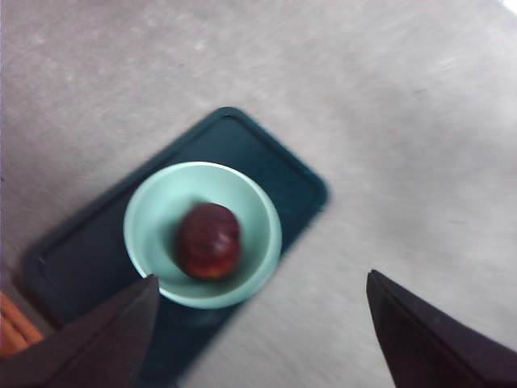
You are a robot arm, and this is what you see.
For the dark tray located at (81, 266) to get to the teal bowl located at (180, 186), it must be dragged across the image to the right.
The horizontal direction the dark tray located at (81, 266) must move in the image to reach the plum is right.
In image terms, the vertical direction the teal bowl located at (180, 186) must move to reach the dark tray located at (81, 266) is down.
